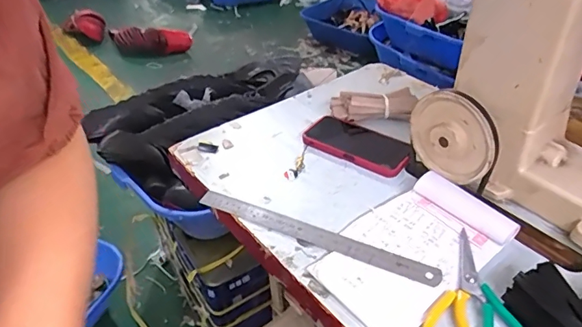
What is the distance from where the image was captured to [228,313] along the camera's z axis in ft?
3.695

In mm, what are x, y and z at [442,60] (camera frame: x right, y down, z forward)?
(571, -388, 1756)

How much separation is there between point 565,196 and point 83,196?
55.2cm

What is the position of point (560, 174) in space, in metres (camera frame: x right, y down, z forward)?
(0.356, 0.015, 0.615)

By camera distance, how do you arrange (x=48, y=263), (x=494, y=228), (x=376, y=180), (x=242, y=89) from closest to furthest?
(x=48, y=263), (x=494, y=228), (x=376, y=180), (x=242, y=89)

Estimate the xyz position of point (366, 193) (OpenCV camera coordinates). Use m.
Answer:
(0.107, 0.043, 0.658)

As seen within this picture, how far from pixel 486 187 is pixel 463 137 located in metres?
0.111

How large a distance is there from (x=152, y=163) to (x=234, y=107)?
0.887ft

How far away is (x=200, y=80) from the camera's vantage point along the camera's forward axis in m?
1.312

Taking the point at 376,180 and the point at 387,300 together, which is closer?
the point at 387,300

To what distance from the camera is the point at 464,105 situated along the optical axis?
1.847ft

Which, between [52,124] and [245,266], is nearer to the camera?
[52,124]

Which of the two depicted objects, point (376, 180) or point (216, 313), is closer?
point (376, 180)

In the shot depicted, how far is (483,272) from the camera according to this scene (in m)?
0.542

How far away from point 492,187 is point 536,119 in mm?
114

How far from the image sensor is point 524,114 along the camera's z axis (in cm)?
58.1

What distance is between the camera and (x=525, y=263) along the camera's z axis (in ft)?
1.814

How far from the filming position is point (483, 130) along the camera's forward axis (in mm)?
559

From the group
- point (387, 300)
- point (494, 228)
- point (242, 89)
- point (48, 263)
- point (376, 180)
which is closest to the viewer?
point (48, 263)

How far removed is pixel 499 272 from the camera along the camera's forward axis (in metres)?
0.539

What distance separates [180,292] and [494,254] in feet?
3.772

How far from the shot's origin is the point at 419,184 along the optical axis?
2.091 ft

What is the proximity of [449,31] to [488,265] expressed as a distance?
1420mm
